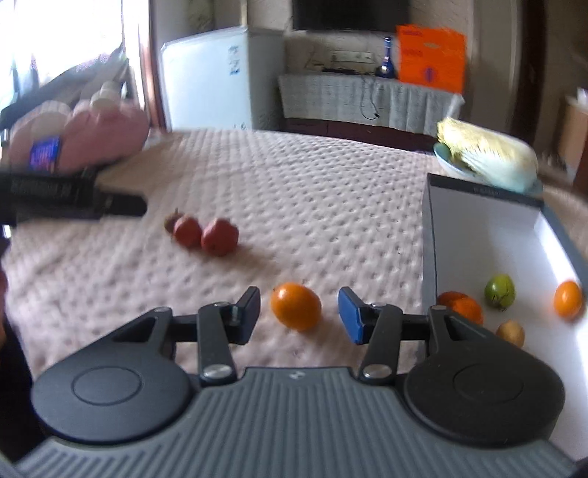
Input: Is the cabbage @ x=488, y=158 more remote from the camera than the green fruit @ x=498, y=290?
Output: yes
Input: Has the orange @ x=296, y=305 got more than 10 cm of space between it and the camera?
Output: yes
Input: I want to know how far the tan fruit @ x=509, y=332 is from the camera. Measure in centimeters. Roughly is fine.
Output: 13 cm
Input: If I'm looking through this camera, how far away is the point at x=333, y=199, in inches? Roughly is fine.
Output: 13 in
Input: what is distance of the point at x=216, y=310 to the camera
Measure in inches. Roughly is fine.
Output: 3 in
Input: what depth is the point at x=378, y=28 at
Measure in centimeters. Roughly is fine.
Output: 152 cm
